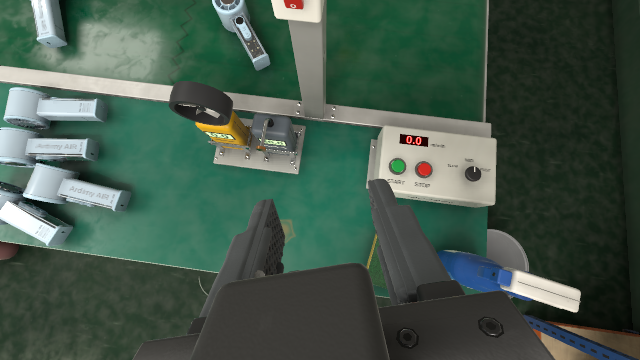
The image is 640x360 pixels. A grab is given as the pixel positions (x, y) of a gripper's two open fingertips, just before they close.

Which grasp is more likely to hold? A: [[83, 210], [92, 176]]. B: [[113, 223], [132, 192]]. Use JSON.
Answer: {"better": "A", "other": "off_balance"}

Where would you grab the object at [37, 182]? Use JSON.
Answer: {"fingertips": [[82, 209], [95, 177]]}

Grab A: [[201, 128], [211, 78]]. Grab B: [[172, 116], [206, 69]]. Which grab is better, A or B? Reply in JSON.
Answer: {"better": "A", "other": "off_balance"}

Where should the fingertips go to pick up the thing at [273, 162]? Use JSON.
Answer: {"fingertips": [[191, 127], [225, 79]]}

